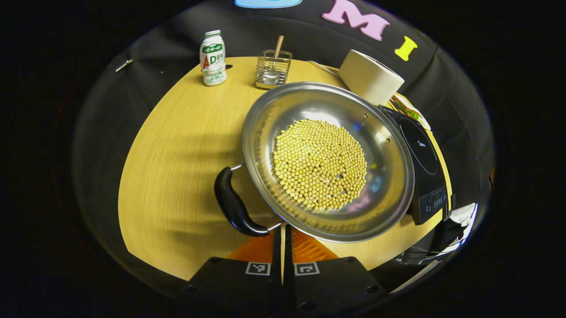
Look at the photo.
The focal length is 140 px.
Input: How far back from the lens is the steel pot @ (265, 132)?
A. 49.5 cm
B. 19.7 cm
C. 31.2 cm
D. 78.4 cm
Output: B. 19.7 cm
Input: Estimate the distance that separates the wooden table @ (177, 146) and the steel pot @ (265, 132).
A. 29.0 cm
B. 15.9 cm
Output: B. 15.9 cm
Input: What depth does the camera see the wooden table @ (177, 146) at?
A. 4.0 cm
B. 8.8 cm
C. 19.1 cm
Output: C. 19.1 cm
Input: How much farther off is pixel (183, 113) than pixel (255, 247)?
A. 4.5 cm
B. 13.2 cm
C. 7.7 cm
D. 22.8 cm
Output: B. 13.2 cm
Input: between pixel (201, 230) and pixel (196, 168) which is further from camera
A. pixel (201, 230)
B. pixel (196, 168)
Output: B. pixel (196, 168)
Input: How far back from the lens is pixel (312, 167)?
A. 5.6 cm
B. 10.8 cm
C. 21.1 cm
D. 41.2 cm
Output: C. 21.1 cm
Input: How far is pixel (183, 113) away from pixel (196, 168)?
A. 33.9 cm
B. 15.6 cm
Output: B. 15.6 cm
